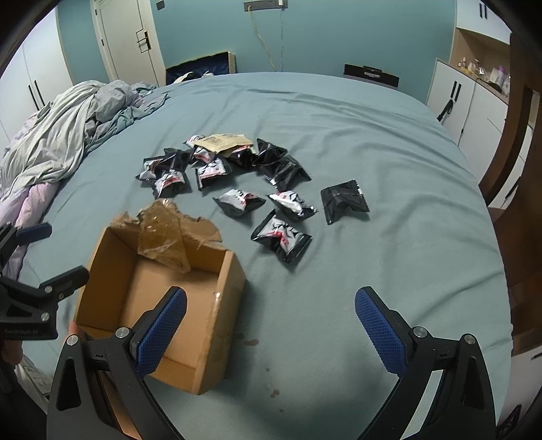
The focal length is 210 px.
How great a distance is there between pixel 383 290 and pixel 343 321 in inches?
2.51

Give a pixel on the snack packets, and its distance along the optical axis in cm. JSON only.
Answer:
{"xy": [281, 239], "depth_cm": 23.3}

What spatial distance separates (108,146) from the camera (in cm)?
48.4

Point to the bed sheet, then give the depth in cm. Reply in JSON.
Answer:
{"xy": [390, 162], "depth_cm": 33.9}

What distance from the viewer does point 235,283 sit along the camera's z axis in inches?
7.69

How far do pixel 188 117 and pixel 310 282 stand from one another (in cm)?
53.9

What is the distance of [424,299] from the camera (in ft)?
0.660

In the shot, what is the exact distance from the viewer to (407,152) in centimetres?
35.8

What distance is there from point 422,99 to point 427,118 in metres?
1.221

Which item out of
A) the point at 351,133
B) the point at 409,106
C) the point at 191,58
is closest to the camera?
the point at 351,133

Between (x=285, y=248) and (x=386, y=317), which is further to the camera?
(x=285, y=248)

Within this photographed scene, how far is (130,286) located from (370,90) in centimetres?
88.5

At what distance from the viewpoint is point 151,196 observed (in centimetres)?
32.9

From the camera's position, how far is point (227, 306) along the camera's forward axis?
0.176 m

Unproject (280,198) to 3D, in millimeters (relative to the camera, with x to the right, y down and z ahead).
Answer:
(13, -39, 259)

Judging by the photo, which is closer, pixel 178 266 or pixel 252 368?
pixel 252 368

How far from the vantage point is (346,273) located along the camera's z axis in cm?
23.5

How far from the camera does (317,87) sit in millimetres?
567

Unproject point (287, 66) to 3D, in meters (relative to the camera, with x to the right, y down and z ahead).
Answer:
(0.136, -1.325, 1.305)
